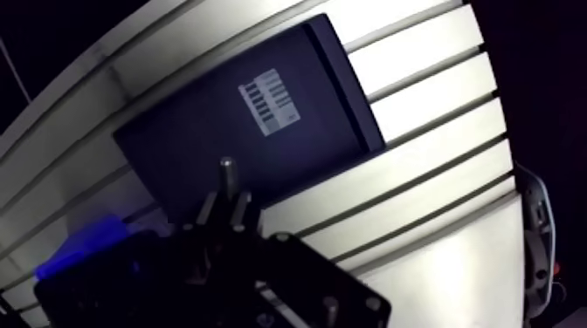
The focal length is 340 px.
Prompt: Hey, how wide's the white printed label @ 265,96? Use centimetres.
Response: 4 cm

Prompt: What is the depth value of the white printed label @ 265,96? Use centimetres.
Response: 28 cm

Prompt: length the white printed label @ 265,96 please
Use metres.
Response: 0.05 m

